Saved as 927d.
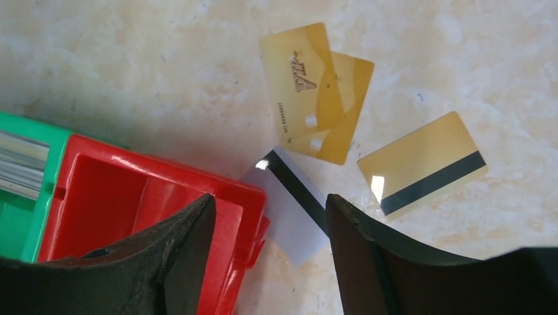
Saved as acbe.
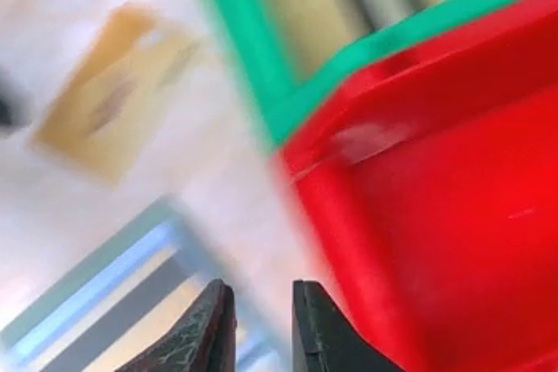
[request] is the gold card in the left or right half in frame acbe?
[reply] left
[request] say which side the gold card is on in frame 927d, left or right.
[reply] right
